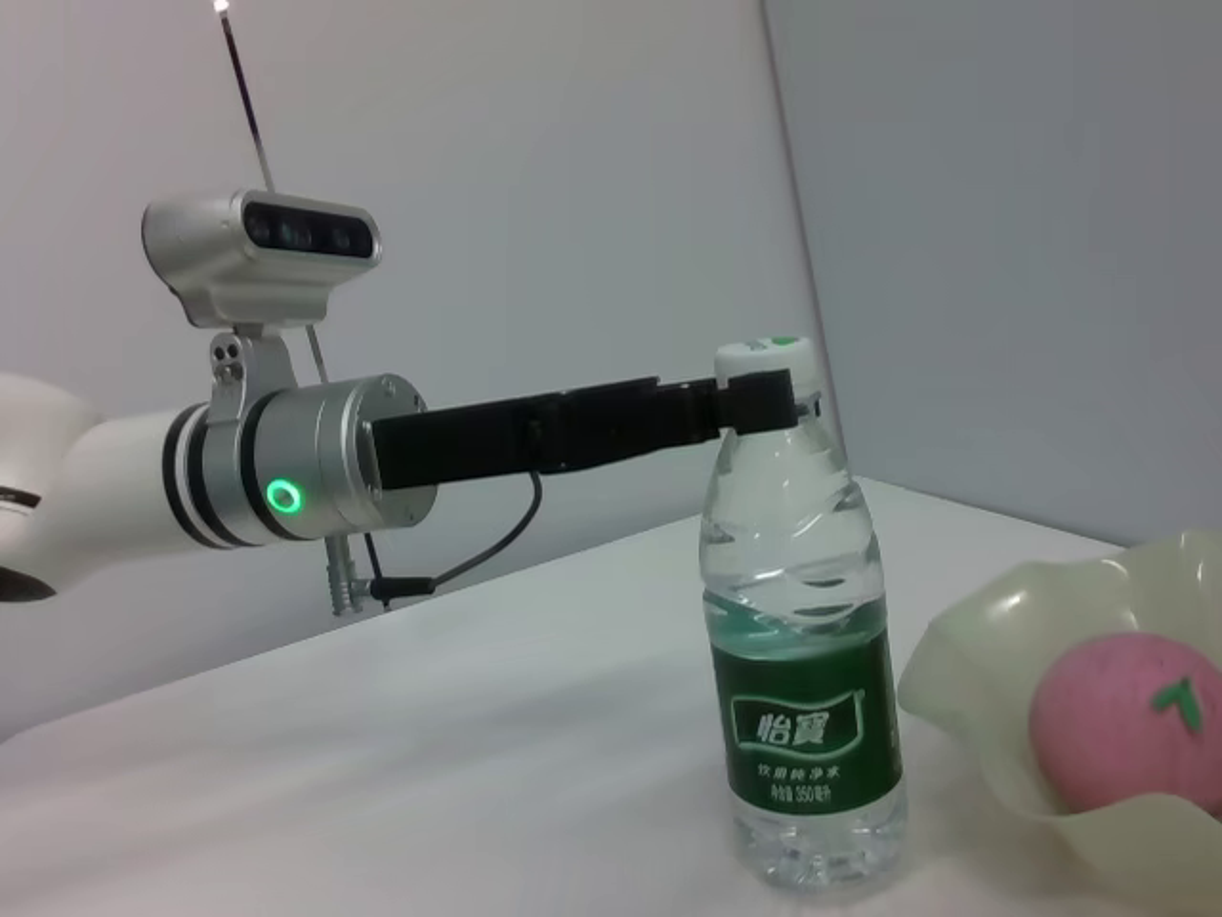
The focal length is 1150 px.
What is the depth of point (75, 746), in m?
0.656
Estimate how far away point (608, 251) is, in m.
0.818
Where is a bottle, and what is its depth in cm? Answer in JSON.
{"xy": [791, 564], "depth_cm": 36.8}
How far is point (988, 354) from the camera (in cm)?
69.1
